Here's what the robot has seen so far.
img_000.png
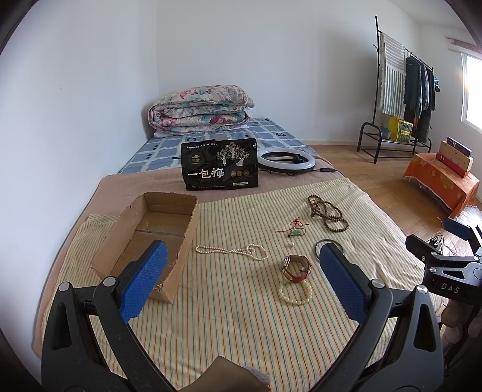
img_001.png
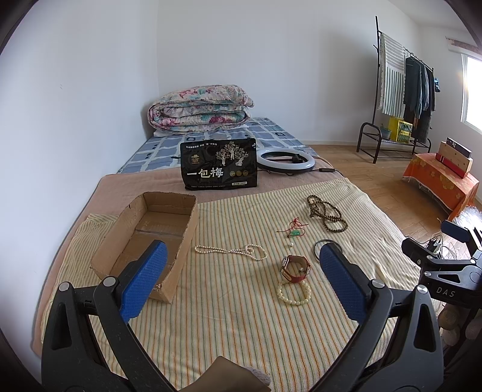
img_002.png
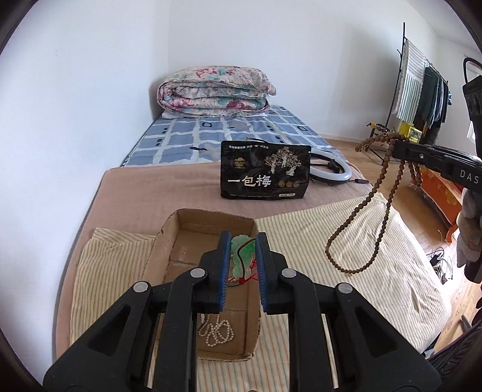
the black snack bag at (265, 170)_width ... 0.153 m
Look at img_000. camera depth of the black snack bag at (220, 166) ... 0.562 m
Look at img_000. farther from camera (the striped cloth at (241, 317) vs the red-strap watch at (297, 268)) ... The red-strap watch
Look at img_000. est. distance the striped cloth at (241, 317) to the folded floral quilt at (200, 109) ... 1.226 m
